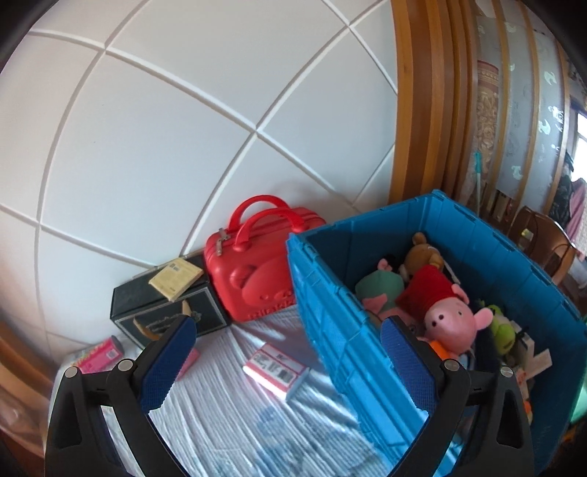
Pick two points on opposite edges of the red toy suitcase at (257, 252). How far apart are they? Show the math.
Actual size ≈ 31.9 cm
Edges: (233, 318), (278, 198)
Size in the image = √((278 − 233)² + (318 − 198)²) = 128 px
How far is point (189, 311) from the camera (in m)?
0.48
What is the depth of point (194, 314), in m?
0.51
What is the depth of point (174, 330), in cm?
9.0
